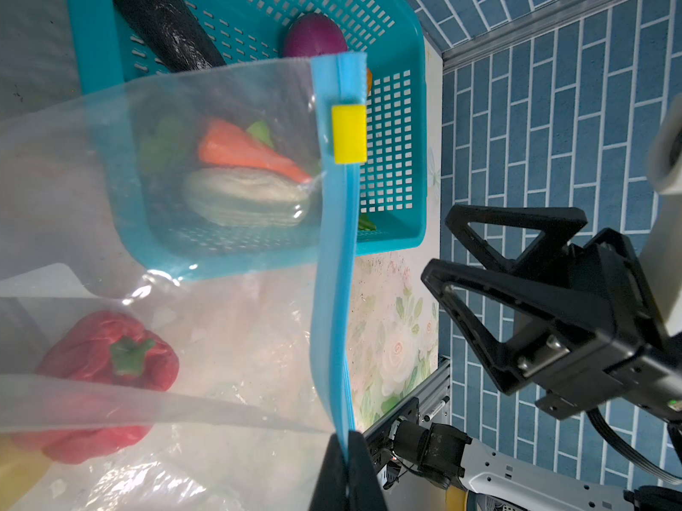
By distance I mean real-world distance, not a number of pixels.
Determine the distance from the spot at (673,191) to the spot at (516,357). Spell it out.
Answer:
eighty-eight millimetres
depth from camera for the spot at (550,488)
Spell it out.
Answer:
three hundred forty-seven millimetres
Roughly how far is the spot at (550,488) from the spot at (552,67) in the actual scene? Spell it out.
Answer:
seven hundred thirty-three millimetres
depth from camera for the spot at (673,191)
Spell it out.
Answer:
one hundred fifteen millimetres
